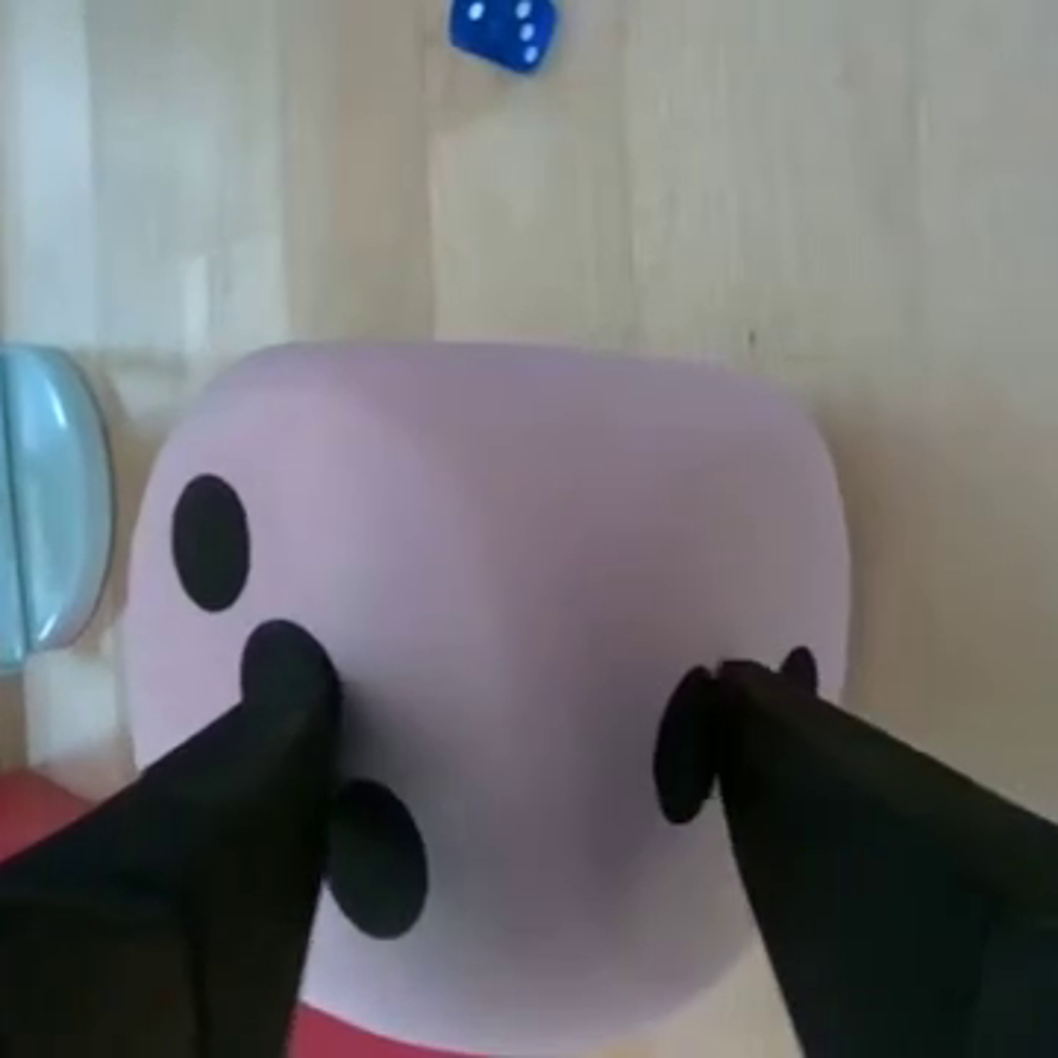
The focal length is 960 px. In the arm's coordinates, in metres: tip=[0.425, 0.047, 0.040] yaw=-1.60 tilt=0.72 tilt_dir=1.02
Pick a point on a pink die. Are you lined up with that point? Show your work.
Pink die: pixel (492, 648)
Spot straight below the gripper: (513, 705)
Offset right in the image: about 0.010 m, ignoring height (the point only appears left of the landing spot because of the viewpoint)
Offset up in the image: about 0.009 m
Image right, in the arm's axes = (cos(yaw), sin(yaw)) = (cos(-1.60), sin(-1.60)) = (-0.029, -1.000)
Image up, in the arm's axes = (-sin(yaw), cos(yaw)) = (1.000, -0.029)
Move = offset right * image right + offset up * image up = 0.010 * (-0.029, -1.000) + 0.009 * (1.000, -0.029) = (0.009, -0.010) m
New position = tip + move = (0.425, 0.047) + (0.009, -0.010) = (0.434, 0.037) m
Length of the move = sqrt(0.009^2 + (-0.010)^2) = 0.013 m
Lined up (within 0.02 m)? 0.013 < 0.02, so yes
